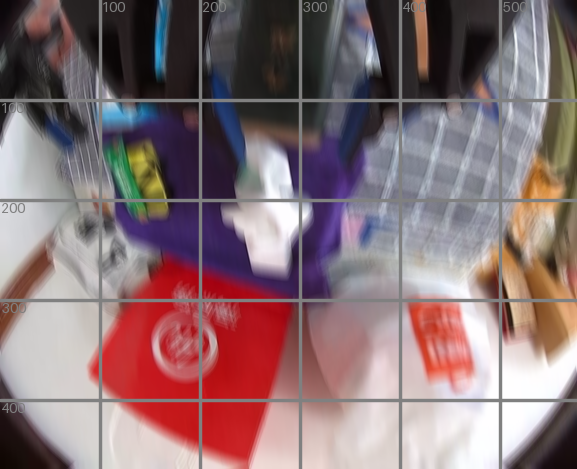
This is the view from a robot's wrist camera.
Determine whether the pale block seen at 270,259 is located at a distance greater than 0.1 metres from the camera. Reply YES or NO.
YES.
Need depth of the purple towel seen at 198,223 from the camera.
About 0.31 metres.
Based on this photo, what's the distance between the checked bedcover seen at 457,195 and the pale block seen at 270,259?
About 0.24 metres.
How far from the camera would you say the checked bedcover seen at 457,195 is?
About 0.20 metres.
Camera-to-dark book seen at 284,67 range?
About 0.13 metres.
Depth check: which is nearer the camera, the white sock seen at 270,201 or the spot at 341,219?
The white sock seen at 270,201.
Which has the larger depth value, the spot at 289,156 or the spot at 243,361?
The spot at 243,361.
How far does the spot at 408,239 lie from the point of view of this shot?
About 0.25 metres.
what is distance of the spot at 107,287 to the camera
About 0.26 metres.
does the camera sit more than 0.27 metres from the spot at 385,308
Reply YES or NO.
NO.
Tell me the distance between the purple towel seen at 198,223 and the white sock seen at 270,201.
About 0.17 metres.
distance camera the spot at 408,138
About 0.19 metres.
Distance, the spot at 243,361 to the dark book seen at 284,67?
About 0.29 metres.
